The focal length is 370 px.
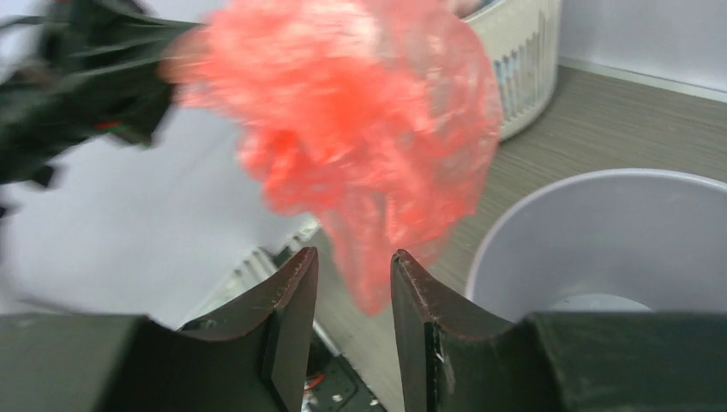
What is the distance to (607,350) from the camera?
0.032 meters

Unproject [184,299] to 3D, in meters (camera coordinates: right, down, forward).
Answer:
(-0.388, 0.196, 0.820)

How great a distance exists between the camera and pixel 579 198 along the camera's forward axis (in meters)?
0.351

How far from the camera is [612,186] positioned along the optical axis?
1.093 ft

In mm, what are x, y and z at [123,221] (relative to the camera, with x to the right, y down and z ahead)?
(-420, 20, 655)

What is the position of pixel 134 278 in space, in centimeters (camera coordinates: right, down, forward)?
(-44.1, 13.3, 72.1)

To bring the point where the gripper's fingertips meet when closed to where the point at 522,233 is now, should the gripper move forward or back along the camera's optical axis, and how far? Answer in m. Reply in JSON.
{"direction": "forward", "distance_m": 0.220}

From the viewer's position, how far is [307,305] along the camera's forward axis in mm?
119

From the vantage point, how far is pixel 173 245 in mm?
740

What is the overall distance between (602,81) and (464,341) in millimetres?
822

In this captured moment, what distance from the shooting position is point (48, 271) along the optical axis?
61.9cm

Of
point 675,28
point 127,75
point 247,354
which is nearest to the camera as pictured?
point 247,354

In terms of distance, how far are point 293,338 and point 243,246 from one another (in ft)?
2.620

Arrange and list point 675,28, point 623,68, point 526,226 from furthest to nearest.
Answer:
1. point 623,68
2. point 675,28
3. point 526,226

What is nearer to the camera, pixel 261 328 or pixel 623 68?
pixel 261 328

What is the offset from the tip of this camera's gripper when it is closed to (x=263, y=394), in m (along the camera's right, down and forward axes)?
(-0.014, 0.015, -0.084)

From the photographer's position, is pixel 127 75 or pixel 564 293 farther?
pixel 564 293

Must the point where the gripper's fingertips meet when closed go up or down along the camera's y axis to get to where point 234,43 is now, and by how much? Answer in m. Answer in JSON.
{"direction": "up", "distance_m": 0.103}

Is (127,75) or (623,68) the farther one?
(623,68)

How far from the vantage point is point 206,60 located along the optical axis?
0.621ft

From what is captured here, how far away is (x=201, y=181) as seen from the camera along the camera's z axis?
0.708 m

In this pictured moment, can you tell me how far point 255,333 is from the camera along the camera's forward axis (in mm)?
65

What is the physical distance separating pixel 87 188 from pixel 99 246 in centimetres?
11.7

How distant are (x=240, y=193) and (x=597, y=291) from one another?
25.71 inches

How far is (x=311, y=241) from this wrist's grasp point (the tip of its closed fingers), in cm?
68.4

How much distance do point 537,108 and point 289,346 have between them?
27.85 inches

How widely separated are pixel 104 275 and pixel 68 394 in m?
0.799
